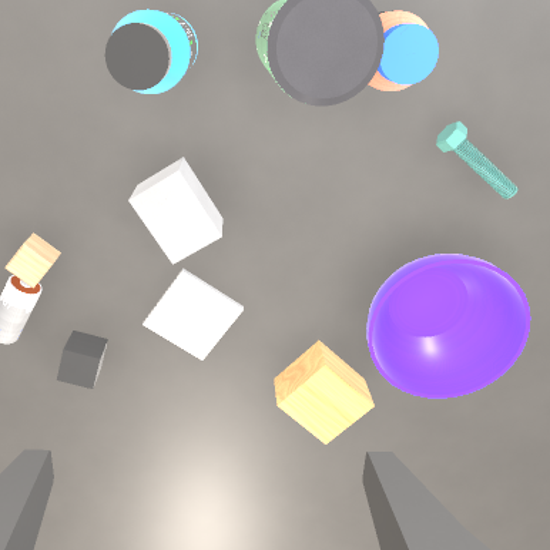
Describe the move, relative to the hand, that would put the fingertips at the bolt.
1) 7 inches left, then 0 inches up, then 11 inches forward
2) 7 inches right, then 0 inches up, then 11 inches forward
Answer: 2
how far from the bowl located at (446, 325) are the gripper tips right now
1) 14 inches
2) 108 inches
3) 28 inches
4) 55 inches
Answer: 1
How far should the end effector advance along its axis to be level with the bottle located at (405, 52)?
1) 8 inches
2) 14 inches
Answer: 1
Tell me the gap between the fingertips and the bottle located at (150, 50).
1) 7 inches
2) 5 inches
3) 11 inches
Answer: 1
Report the horizontal and vertical correction that brings the gripper in line with the bottle located at (405, 52).
1) 4 inches left, then 3 inches up
2) 4 inches left, then 3 inches down
3) 4 inches right, then 3 inches up
4) 4 inches right, then 3 inches down
Answer: 3
By how much should the gripper move forward to bring its tips level with the can?
1) 10 inches
2) 15 inches
3) 4 inches
4) 6 inches
Answer: 4
By how much should the gripper move forward to bring its tips level with the cube located at (33, 260)?
1) 11 inches
2) 21 inches
3) 44 inches
Answer: 1
